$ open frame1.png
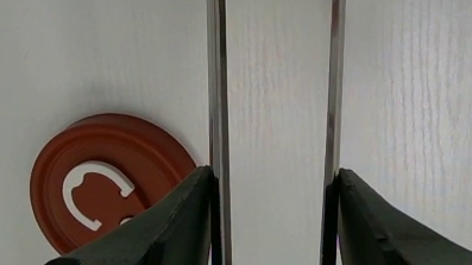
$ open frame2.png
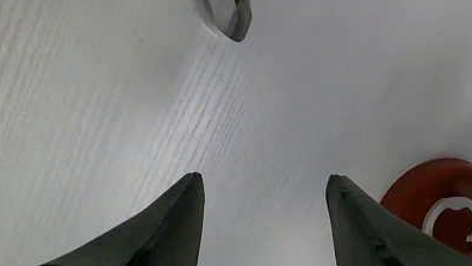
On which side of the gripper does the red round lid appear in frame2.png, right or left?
right

